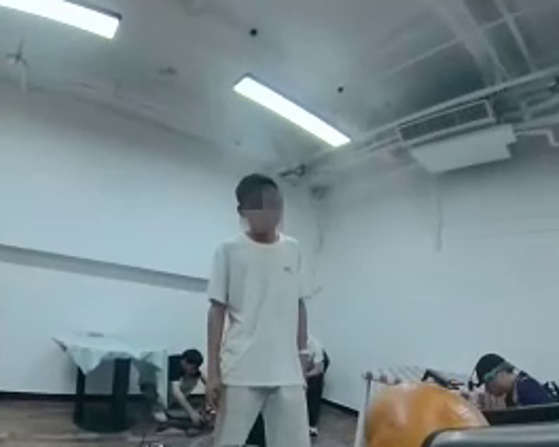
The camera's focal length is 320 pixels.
[request] depth from camera for the point at (x=405, y=176)
In feet, please. Just the number.
[reply] 13.7
[request] Tell me how far into the scene the point at (x=66, y=193) sits, measured from the camera. In feet, please. Just the number.
[reply] 9.6
[request] camera to the point at (x=94, y=439) distance pls
In feet, please. Just the number.
[reply] 6.3
[request] I'd like the distance from the camera to the point at (x=43, y=278). In feet, please. Just the number.
[reply] 8.7
[request] camera to the point at (x=159, y=92) distance pls
In feet, please. Just the number.
[reply] 11.2
